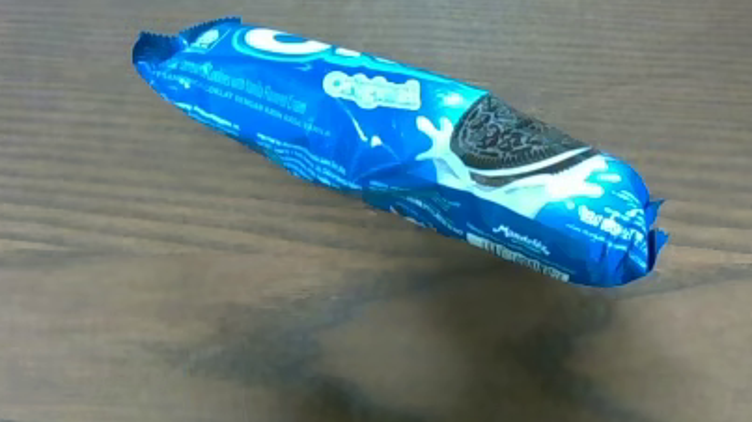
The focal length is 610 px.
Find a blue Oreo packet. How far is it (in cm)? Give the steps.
Position in the image: (403, 137)
Edge pixels: (141, 34), (665, 241)
Apparent size = sqrt((665 - 141)^2 + (241 - 34)^2) = 563 px
Real size: about 18.4 cm
Distance = focal length * real size / apparent size = 610 * 18.4 / 563 = 19.9 cm
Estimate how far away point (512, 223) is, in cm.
18.6
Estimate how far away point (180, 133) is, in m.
0.238
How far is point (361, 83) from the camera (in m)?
0.196
